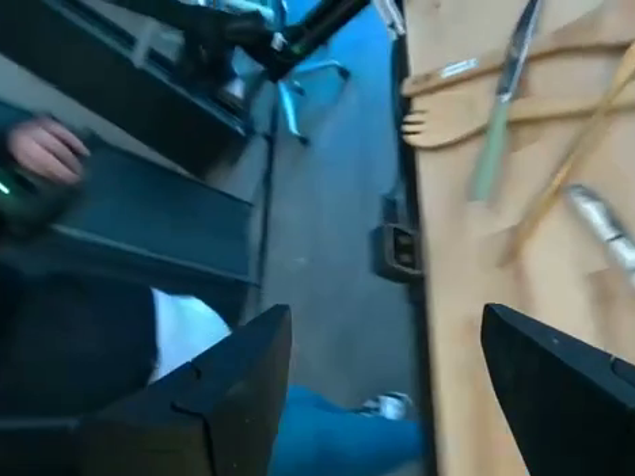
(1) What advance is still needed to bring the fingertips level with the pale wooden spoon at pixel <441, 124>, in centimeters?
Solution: 38.7 cm.
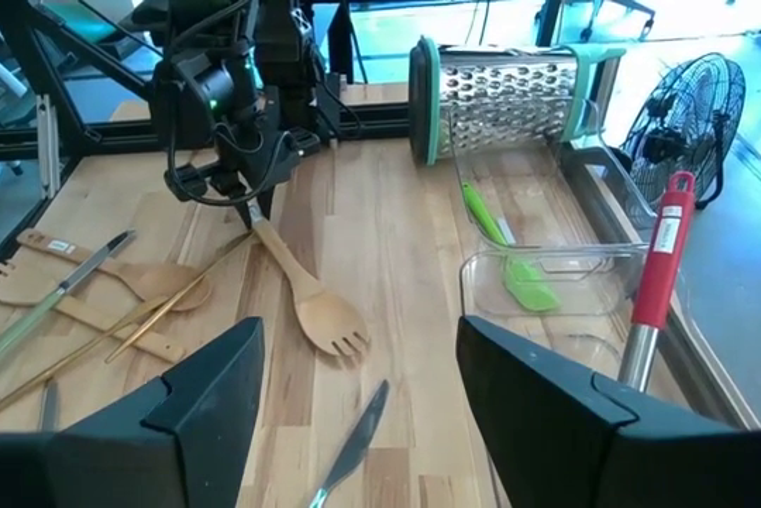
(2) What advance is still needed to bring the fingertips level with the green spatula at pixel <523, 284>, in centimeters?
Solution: 34.7 cm.
